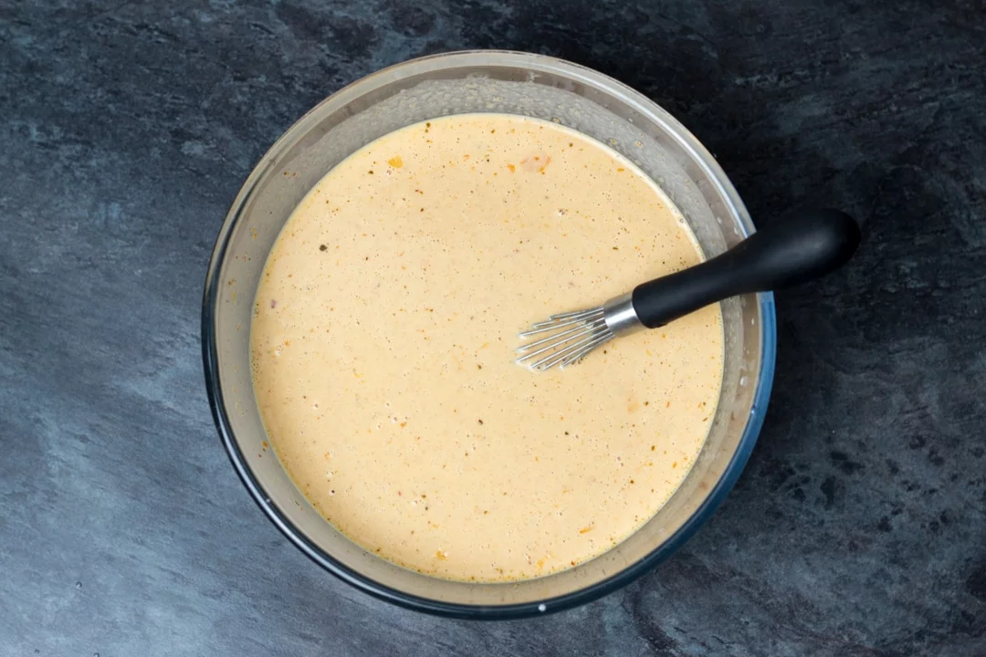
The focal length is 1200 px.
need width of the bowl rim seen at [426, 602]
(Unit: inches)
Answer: About 9.5 inches
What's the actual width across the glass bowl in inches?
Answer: About 9.7 inches
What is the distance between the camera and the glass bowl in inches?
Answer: About 21.3 inches
